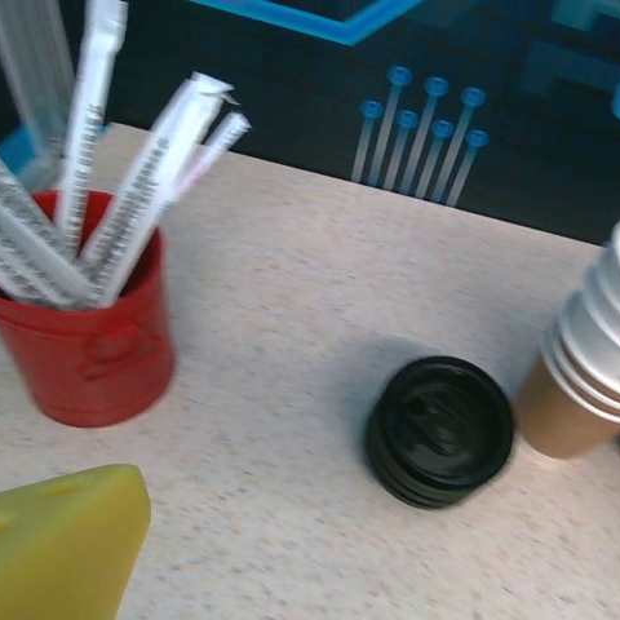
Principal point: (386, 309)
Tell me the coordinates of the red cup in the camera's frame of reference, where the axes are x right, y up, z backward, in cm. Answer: (-16.1, -3.2, -27.6)
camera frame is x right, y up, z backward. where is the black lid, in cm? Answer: (3.5, -7.8, -32.7)
